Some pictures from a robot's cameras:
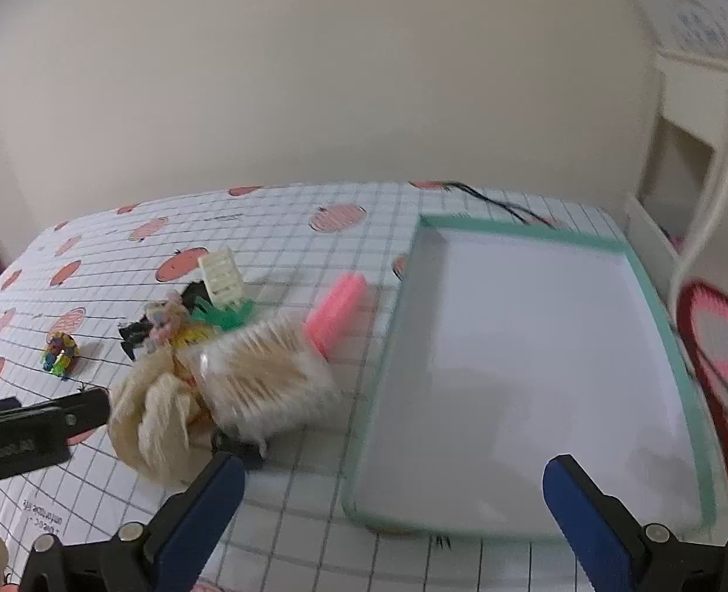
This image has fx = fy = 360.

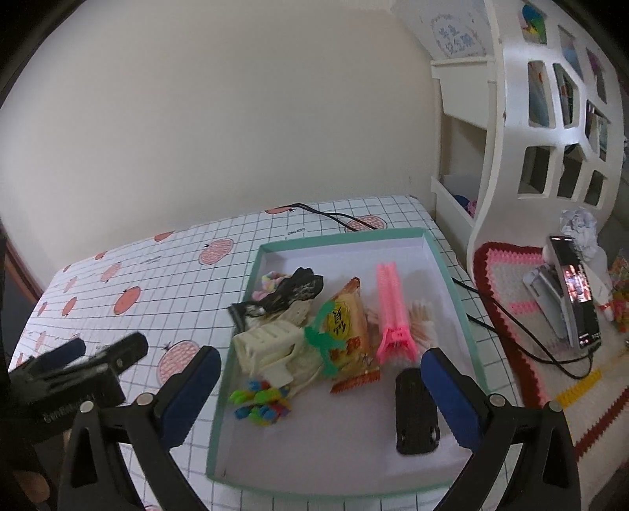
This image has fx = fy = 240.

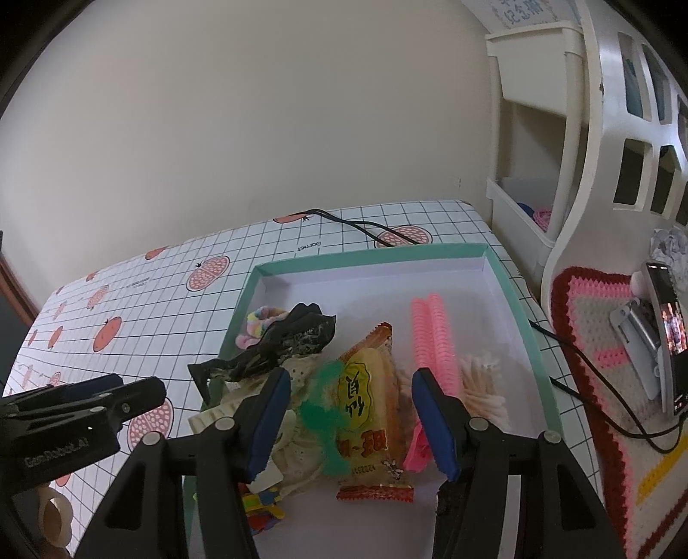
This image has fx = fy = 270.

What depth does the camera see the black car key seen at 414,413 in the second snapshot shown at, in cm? approximately 14.9 centimetres
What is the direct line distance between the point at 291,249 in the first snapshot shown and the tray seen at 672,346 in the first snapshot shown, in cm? approximately 37.7 centimetres
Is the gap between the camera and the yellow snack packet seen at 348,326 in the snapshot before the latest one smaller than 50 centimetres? yep
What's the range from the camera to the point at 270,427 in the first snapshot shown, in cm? approximately 19.1 centimetres
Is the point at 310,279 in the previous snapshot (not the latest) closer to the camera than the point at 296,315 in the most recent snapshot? nope
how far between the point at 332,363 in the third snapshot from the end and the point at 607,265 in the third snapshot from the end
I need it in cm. approximately 29.2 centimetres
